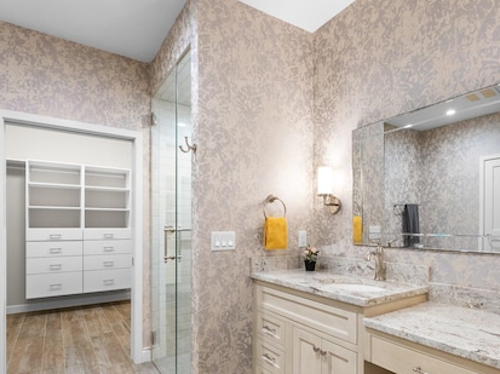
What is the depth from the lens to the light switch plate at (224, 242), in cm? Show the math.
Edges: (210, 241), (236, 241)
Physical span across the view ≈ 16.6 cm
Apparent span = 236 − 210 = 26 px
Focal length ≈ 330 px
Distance from the camera = focal length × physical span ÷ apparent span = 330 × 16.6 ÷ 26 = 210.7 cm
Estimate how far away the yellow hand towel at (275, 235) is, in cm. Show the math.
Edges: (275, 217), (275, 250)
Physical span across the view ≈ 22.7 cm
Apparent span = 250 − 217 = 33 px
Distance from the camera = focal length × physical span ÷ apparent span = 330 × 22.7 ÷ 33 = 227.0 cm
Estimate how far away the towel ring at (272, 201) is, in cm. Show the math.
Edges: (263, 201), (287, 209)
Physical span across the view ≈ 18.0 cm
Apparent span = √((287 − 263)² + (209 − 201)²) = 25 px
Distance from the camera = focal length × physical span ÷ apparent span = 330 × 18.0 ÷ 25 = 237.6 cm
